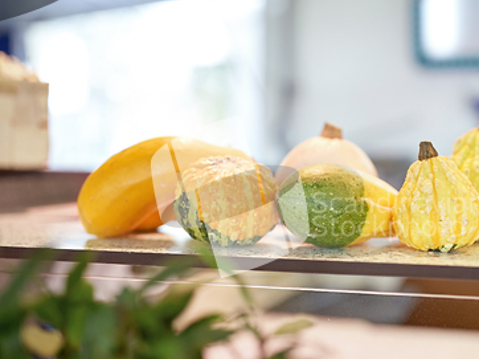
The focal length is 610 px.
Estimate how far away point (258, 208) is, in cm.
52.1
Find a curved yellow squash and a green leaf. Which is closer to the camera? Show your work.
Curved yellow squash: at (138, 184), depth ≈ 58.8 cm
Green leaf: at (205, 333), depth ≈ 41.1 cm
Compare the depths: 41.1 < 58.8
Closer to the camera: green leaf
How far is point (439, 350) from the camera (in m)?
0.446
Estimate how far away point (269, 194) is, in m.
0.526
